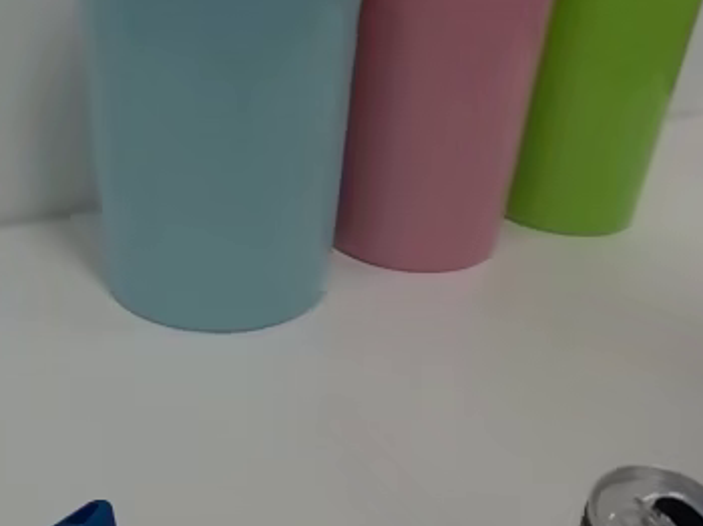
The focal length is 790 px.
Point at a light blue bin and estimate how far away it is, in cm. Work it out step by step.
Pixel: (221, 83)
Opposite edges: (92, 106), (341, 137)
Apparent span = sqrt((341 - 92)^2 + (137 - 106)^2) = 251 px
Physical span ≈ 14.1 cm
Depth = focal length * physical span / apparent span = 790 * 14.1 / 251 = 44.4 cm
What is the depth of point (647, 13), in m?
0.578
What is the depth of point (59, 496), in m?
0.366
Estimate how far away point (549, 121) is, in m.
0.626
